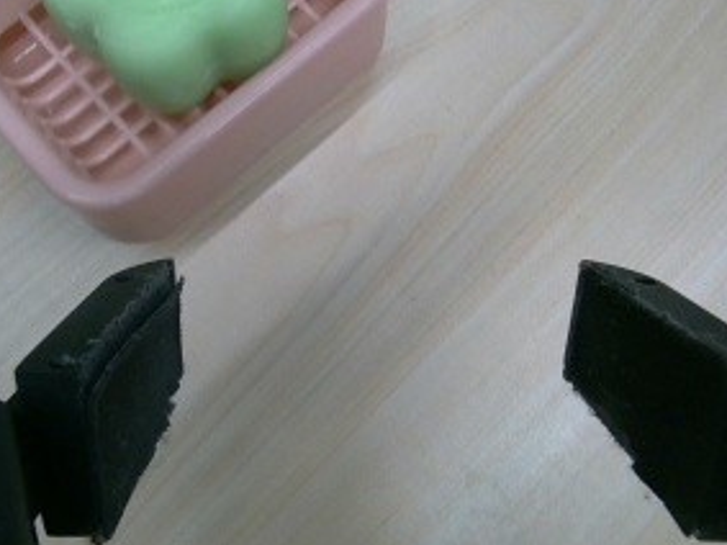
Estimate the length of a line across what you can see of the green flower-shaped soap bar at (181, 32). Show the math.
True size ≈ 5.8 cm
Endpoints: (65, 32), (286, 32)
Size in pixels = 286 − 65 = 221 px
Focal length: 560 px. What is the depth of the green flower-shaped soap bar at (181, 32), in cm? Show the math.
Distance from the camera = focal length × true size / size in pixels = 560 × 5.8 / 221 = 14.7 cm
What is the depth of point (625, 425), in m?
0.083
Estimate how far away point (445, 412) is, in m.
0.171
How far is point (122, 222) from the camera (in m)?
0.159
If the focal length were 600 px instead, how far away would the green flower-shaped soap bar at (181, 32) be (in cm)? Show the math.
Distance from the camera = focal length × true size / size in pixels = 600 × 5.8 / 221 = 15.7 cm
